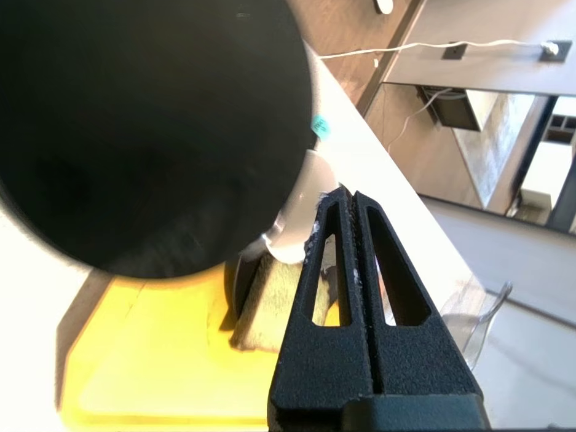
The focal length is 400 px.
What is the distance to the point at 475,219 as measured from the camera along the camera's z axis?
1.331m

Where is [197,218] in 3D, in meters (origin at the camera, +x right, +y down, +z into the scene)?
(-0.034, 0.001, 0.152)

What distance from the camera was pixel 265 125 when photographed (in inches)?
6.33

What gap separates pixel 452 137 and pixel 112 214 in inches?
105.80

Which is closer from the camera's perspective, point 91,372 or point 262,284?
point 91,372

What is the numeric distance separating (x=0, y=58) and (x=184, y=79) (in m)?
0.049

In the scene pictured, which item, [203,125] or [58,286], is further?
[58,286]

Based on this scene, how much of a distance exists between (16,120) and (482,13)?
6.335ft

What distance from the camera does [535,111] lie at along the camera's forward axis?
3643mm

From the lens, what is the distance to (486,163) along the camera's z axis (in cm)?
310.3

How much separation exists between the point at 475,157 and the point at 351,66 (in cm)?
168.0

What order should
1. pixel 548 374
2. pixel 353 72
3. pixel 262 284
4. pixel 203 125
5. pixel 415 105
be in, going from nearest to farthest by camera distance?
pixel 203 125 < pixel 262 284 < pixel 548 374 < pixel 353 72 < pixel 415 105

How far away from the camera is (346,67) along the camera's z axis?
65.27 inches

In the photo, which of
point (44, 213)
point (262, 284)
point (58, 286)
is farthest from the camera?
point (262, 284)

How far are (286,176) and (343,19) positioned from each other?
1.629 metres

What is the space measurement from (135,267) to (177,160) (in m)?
0.040

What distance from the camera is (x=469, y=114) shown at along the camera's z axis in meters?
2.157

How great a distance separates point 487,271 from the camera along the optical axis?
1.238m

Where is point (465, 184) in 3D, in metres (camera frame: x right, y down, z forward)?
(1.296, -0.235, 2.844)

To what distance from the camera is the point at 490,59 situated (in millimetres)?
1514

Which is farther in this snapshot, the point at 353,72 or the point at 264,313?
the point at 353,72

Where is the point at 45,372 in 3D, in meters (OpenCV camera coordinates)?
(-0.189, 0.123, 0.322)

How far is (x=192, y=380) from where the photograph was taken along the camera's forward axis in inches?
16.85
